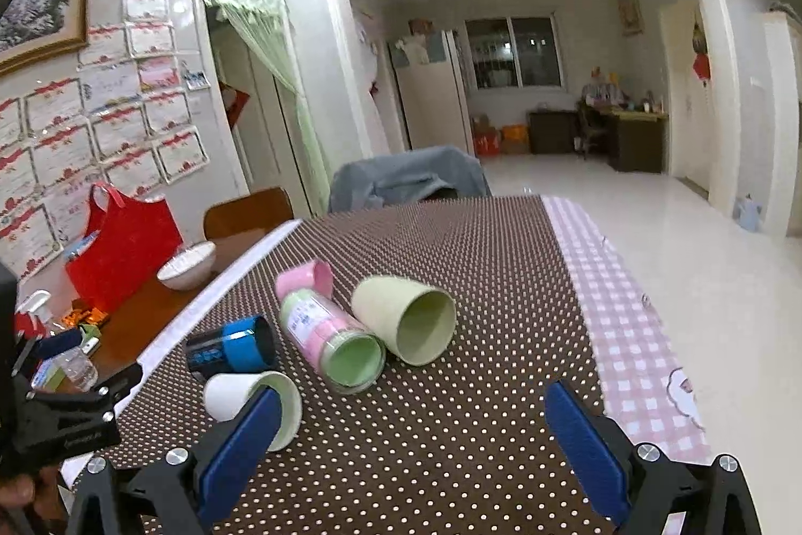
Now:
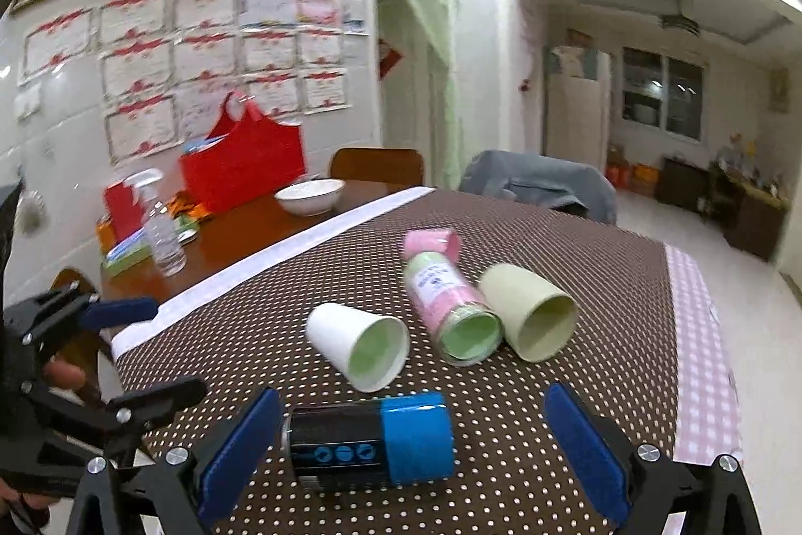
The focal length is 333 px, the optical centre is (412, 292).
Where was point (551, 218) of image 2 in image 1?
[419, 211]
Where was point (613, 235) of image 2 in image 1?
[485, 207]
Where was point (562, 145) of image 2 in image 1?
[424, 133]
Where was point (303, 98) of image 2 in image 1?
[162, 168]
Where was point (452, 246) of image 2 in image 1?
[320, 276]
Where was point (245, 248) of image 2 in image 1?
[143, 340]
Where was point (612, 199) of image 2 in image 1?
[479, 171]
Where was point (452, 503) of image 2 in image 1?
[389, 527]
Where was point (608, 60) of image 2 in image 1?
[452, 38]
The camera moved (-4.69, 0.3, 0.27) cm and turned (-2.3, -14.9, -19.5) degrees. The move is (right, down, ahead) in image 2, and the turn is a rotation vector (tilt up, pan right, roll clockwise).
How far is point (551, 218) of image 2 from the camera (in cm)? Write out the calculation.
In image 1: (419, 211)
Lens distortion: too large to triangulate
Depth by eye ≈ 66.1 cm
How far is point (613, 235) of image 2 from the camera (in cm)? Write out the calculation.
In image 1: (485, 207)
Lens distortion: too large to triangulate
Depth by eye ≈ 59.2 cm
